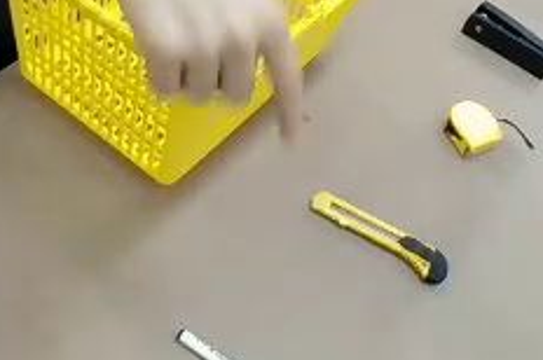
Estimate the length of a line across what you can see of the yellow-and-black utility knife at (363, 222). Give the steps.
Physical size: about 14.6 cm
Edge pixels: (318, 193), (446, 276)
Size in pixels = sqrt((446 - 318)^2 + (276 - 193)^2) = 153 px
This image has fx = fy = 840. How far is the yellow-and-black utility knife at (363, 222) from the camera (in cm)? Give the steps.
Depth = focal length * physical size / size in pixels = 840 * 14.6 / 153 = 80.2 cm
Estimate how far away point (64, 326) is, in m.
0.674
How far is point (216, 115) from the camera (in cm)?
72.2
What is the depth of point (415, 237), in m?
0.787
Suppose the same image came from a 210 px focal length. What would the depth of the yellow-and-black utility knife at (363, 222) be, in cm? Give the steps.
Depth = focal length * physical size / size in pixels = 210 * 14.6 / 153 = 20.0 cm
